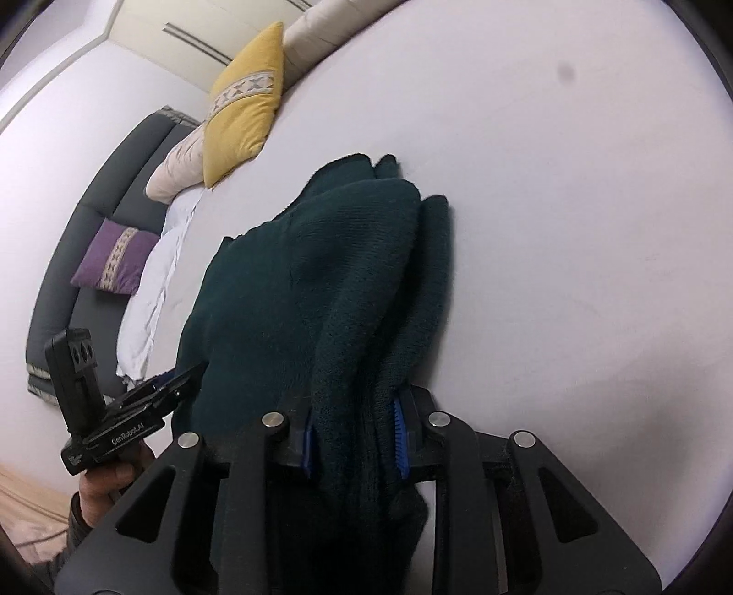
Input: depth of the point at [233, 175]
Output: 0.608 meters.
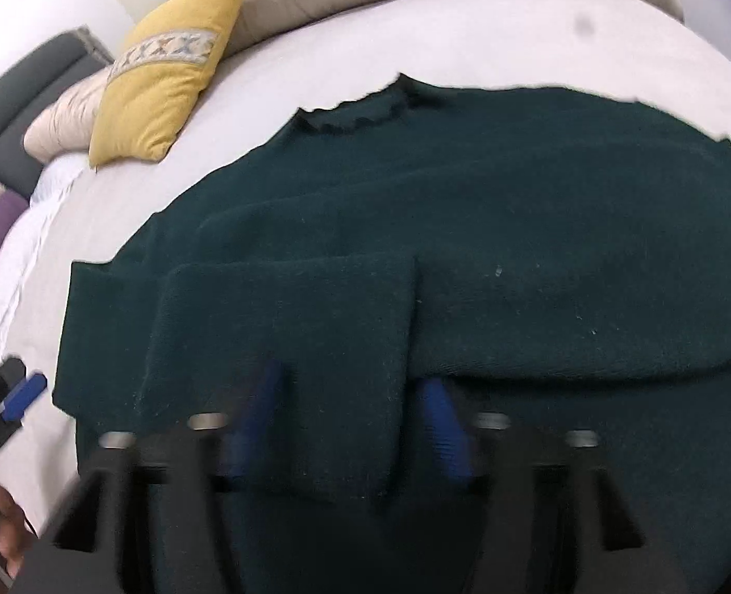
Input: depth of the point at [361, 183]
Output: 0.182 meters.
